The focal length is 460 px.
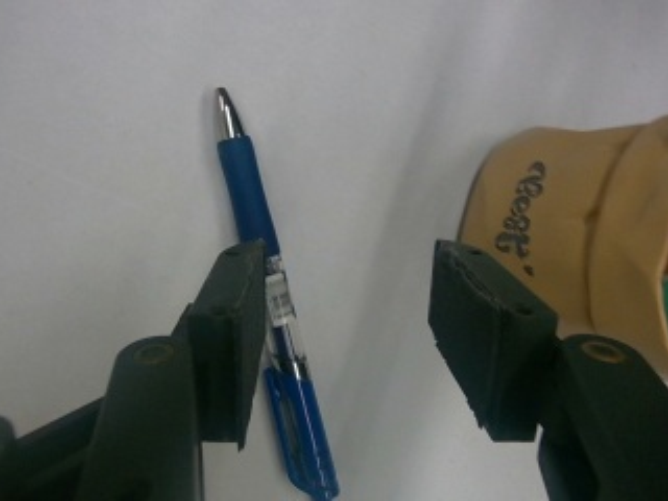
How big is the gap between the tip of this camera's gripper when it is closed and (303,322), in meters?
0.050

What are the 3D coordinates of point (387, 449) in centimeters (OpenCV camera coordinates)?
(2.0, 7.5, 17.2)

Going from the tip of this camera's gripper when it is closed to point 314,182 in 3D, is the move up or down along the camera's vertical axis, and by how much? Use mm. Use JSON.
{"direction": "up", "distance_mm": 30}

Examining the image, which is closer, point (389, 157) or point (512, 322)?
point (512, 322)

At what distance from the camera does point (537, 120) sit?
0.200m

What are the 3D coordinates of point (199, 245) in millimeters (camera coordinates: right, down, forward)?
(-43, -2, 141)

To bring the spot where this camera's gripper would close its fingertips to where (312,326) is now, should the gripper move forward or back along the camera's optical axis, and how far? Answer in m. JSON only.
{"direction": "forward", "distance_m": 0.046}

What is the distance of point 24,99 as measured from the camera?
120mm

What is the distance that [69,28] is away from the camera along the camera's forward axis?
0.124m

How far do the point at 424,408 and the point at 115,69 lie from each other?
15.9cm

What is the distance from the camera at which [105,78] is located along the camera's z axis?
12.8 cm

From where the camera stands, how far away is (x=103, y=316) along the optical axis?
0.130 m

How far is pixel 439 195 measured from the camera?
7.05 inches

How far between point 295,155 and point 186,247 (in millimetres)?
48

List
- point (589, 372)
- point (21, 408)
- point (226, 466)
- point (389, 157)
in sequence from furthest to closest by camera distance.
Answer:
1. point (389, 157)
2. point (226, 466)
3. point (21, 408)
4. point (589, 372)

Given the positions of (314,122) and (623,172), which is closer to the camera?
(623,172)

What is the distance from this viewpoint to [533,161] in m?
0.155

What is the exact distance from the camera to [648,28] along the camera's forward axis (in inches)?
8.98

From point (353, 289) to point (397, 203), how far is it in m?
0.036

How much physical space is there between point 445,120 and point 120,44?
0.118 m

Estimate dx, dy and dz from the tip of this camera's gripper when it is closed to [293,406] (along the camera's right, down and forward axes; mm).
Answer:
(-16, 44, 34)

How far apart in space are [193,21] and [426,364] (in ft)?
0.480

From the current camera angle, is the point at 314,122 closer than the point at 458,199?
Yes

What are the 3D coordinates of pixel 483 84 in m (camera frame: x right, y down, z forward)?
(0.060, -0.067, 0.187)

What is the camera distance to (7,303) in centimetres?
12.0

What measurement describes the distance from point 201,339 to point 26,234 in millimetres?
84

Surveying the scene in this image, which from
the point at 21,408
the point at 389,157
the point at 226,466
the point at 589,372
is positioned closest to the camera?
the point at 589,372
